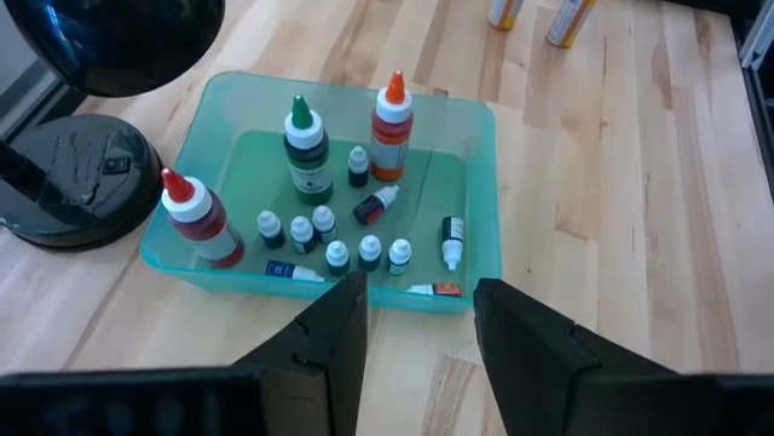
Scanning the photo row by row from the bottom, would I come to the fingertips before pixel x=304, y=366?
No.
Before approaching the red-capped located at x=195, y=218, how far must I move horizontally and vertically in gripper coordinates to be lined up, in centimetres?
14 cm to the left, 3 cm down.
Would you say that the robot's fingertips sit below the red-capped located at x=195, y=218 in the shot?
Yes.
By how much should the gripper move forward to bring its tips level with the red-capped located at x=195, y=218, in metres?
Approximately 0.14 m.
